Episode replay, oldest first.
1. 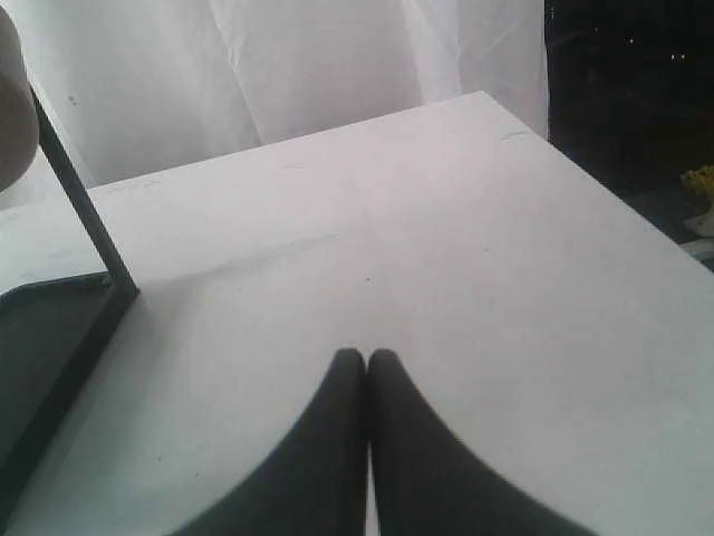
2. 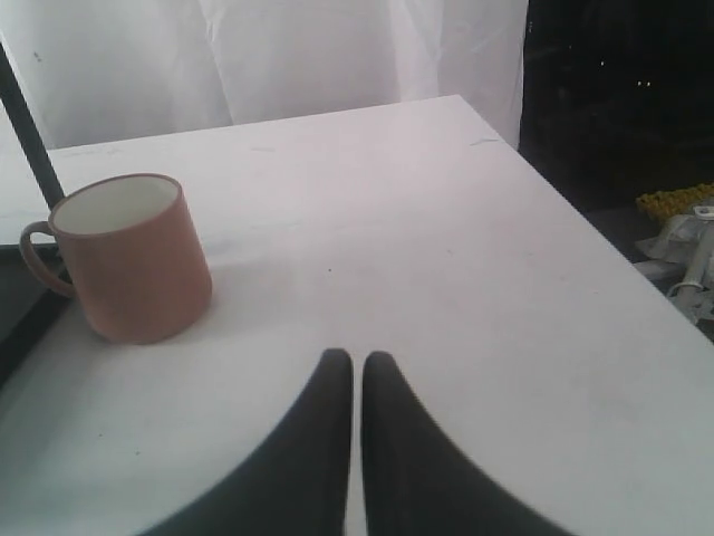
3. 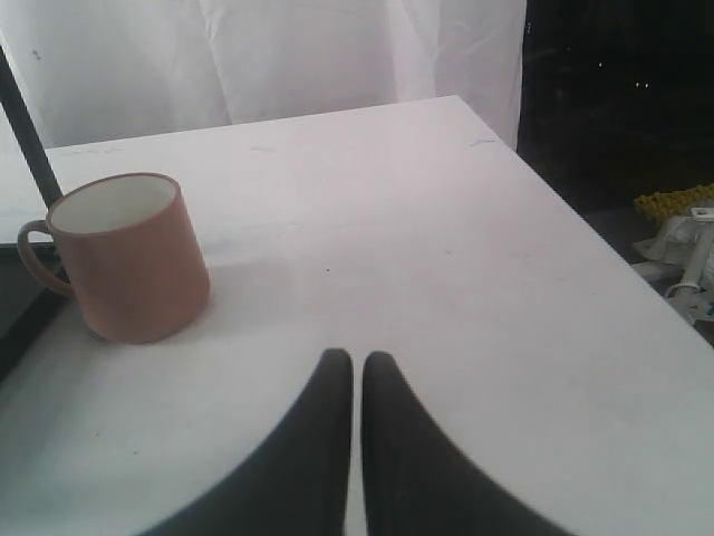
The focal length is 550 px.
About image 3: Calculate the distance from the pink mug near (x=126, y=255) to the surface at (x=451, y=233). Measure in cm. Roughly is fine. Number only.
27
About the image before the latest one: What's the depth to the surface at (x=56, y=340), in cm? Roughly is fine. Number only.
42
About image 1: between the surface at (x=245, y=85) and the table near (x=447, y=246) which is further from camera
surface at (x=245, y=85)
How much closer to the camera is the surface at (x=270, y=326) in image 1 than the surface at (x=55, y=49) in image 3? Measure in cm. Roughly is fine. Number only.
28
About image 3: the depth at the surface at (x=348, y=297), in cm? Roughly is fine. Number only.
43
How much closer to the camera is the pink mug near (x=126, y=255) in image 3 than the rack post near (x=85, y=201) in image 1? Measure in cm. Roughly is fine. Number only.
7
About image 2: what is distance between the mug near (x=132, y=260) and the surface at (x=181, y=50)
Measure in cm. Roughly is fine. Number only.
46
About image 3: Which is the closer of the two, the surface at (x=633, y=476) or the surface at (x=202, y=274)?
surface at (x=633, y=476)
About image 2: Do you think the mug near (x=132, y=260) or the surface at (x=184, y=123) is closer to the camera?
mug near (x=132, y=260)
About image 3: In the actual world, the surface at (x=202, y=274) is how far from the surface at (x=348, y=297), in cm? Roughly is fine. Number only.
12
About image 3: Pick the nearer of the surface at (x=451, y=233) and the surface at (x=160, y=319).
surface at (x=160, y=319)
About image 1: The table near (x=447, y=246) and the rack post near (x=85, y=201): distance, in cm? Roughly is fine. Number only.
30
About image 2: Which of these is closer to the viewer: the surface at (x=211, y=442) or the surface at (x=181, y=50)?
surface at (x=211, y=442)
